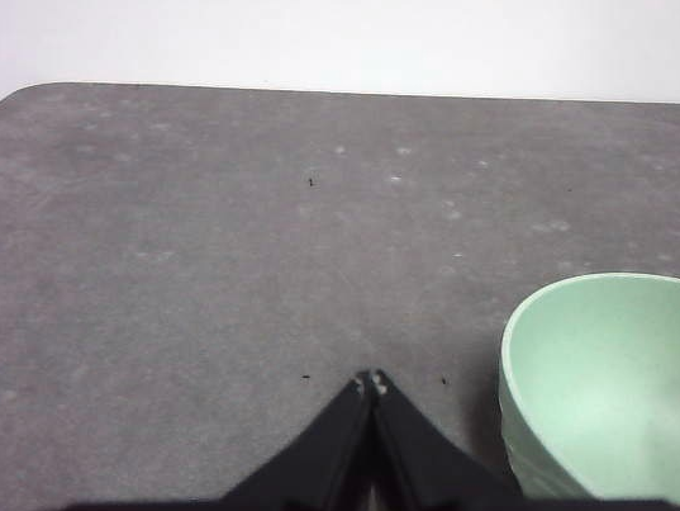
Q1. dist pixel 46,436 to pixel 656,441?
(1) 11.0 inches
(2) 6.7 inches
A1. (1) 11.0 inches

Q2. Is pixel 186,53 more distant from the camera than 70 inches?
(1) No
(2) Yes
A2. (1) No

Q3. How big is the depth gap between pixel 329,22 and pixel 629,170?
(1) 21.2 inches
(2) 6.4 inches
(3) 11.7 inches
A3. (2) 6.4 inches

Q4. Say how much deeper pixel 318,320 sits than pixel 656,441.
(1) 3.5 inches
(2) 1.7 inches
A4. (1) 3.5 inches

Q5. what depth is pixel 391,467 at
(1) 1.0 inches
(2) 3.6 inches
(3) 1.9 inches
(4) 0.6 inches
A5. (2) 3.6 inches

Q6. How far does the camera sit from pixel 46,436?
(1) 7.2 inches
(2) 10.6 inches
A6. (2) 10.6 inches

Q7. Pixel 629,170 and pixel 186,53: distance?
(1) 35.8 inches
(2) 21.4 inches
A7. (2) 21.4 inches

